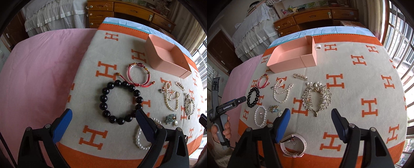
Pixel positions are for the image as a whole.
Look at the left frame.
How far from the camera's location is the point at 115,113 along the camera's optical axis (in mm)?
148

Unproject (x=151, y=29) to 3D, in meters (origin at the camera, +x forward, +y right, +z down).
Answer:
(0.296, 0.274, -0.331)

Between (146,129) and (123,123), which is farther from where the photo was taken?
(123,123)

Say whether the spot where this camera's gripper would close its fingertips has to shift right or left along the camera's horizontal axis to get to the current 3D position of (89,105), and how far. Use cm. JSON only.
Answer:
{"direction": "left", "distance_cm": 2.7}

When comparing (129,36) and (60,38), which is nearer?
(129,36)

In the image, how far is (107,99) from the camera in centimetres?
15.3

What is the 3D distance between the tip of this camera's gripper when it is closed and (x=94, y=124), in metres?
0.041

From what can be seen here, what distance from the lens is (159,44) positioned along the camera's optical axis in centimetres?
21.3

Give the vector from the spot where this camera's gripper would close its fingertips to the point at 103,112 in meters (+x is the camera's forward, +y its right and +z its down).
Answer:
(0.013, 0.001, 0.013)

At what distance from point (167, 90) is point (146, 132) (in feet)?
0.522

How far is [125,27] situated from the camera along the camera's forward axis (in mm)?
266

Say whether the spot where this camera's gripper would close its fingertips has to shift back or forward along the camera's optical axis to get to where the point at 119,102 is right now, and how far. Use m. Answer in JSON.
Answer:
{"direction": "forward", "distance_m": 0.025}

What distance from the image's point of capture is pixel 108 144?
12.6 cm

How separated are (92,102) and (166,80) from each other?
21.4 cm

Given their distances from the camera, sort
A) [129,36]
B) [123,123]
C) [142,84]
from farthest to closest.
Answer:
[129,36]
[142,84]
[123,123]

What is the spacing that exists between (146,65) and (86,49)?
1.032ft

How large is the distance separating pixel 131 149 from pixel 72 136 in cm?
12.4

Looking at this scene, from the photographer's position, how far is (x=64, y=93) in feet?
0.968

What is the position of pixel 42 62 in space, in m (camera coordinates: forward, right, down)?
(0.356, -0.360, -0.151)

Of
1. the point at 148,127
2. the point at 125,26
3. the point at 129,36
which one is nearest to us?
the point at 148,127

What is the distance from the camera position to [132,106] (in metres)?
0.152

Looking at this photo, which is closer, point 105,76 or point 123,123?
point 123,123

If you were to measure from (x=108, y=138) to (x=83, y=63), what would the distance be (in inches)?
6.98

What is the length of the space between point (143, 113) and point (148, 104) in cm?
7.9

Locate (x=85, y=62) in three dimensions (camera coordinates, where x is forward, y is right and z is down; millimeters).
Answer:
(190, -44, -63)

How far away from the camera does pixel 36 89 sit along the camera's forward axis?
0.296 meters

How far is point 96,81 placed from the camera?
0.172m
